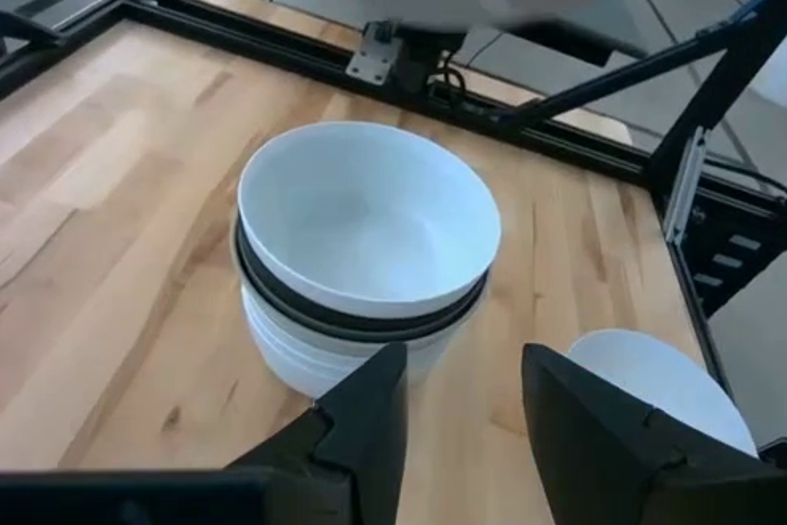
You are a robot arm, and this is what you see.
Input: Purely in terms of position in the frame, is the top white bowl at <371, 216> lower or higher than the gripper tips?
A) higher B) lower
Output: A
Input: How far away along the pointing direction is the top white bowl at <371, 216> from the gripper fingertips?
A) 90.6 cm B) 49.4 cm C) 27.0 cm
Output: C
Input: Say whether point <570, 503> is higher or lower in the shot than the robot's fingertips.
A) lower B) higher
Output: A
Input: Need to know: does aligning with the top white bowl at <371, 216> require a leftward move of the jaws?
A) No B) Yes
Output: B
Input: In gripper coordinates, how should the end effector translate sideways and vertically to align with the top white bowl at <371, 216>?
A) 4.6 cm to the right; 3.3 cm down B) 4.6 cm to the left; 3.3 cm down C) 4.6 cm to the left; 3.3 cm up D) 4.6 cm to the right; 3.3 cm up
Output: B
